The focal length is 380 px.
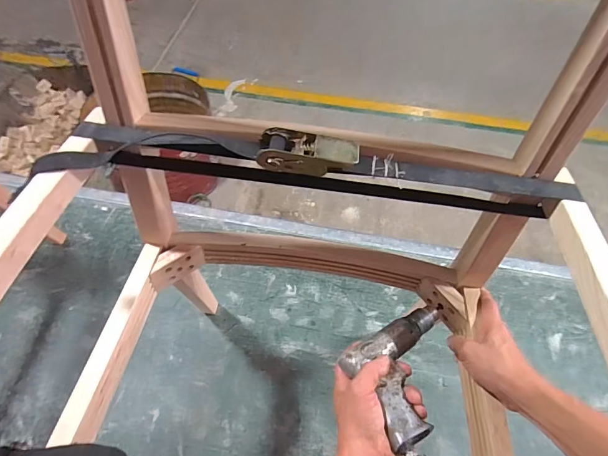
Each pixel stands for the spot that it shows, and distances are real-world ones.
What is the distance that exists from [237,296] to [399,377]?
57.3 centimetres

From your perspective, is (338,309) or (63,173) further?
(338,309)

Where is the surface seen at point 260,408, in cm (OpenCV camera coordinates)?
(-9.3, 38.6, 80.9)

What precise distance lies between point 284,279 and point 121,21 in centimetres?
71.6

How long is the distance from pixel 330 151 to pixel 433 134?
74.19 inches

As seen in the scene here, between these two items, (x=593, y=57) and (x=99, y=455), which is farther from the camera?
(x=99, y=455)

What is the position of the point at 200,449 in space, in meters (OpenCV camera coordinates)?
(-0.208, 0.445, 0.761)

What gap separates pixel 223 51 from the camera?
257.0 cm

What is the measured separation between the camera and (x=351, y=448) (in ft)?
1.297

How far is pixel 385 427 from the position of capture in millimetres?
410

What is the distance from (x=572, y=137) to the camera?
1.223ft

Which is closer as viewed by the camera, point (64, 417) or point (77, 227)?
point (64, 417)

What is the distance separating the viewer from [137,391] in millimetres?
819

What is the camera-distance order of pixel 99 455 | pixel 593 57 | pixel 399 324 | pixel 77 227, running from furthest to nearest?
pixel 77 227
pixel 399 324
pixel 99 455
pixel 593 57

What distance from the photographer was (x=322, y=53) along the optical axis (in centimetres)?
260.2

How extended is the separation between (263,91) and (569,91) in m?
2.186

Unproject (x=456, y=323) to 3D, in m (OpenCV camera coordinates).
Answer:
(0.214, 0.134, 0.531)

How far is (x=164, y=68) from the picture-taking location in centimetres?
246.6

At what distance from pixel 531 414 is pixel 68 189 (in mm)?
540

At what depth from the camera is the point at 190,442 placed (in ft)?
2.522

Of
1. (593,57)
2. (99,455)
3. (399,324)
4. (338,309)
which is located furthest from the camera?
(338,309)

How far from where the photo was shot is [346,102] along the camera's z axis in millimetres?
2329

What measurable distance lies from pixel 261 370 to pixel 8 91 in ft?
7.063
